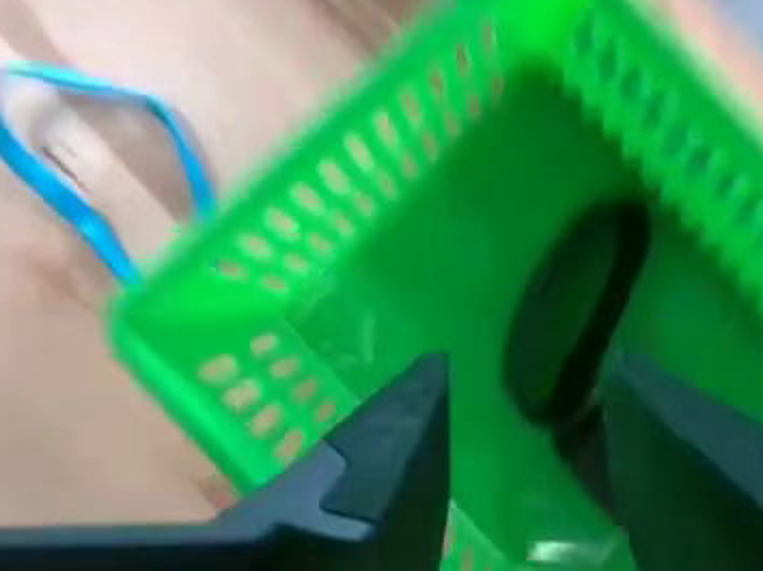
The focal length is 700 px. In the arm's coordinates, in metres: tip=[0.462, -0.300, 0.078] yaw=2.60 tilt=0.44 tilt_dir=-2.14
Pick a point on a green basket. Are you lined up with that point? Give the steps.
Green basket: at (535, 110)
Spot straight below the gripper: (509, 354)
Offset right in the image ≈ 0.006 m
Offset up in the image ≈ 0.061 m
Image right, in the arm's axes = (cos(yaw), sin(yaw)) = (cos(2.60), sin(2.60)) = (-0.857, 0.516)
Image up, in the arm's axes = (-sin(yaw), cos(yaw)) = (-0.516, -0.857)
Move = offset right × image right + offset up × image up = 0.006 × (-0.857, 0.516) + 0.061 × (-0.516, -0.857) = (-0.037, -0.049) m
New position = tip + move = (0.462, -0.300) + (-0.037, -0.049) = (0.425, -0.349) m
Distance to move = √((-0.037)² + (-0.049)²) = 0.061 m
Lined up (within 0.02 m)? 0.061 ≥ 0.02, so no
